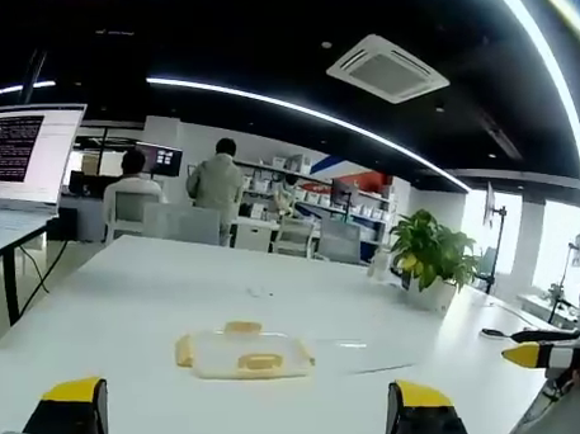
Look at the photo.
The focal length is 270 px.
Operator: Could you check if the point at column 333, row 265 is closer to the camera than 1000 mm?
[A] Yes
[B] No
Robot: B
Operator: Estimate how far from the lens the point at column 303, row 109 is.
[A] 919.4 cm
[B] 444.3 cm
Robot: B
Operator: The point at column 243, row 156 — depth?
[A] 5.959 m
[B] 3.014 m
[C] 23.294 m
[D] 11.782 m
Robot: A
